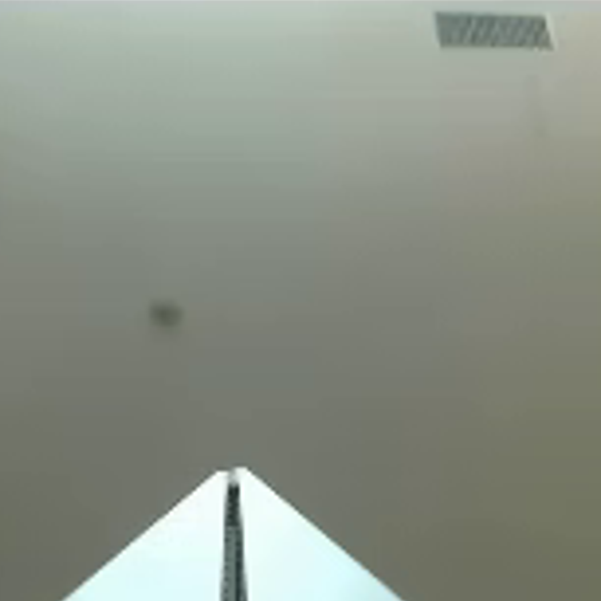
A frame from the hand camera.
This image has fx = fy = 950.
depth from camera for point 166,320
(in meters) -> 0.627m
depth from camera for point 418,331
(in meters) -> 0.639m
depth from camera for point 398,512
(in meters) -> 0.563m
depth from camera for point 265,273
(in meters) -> 0.656m
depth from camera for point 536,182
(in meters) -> 0.724m
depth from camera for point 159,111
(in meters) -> 0.735m
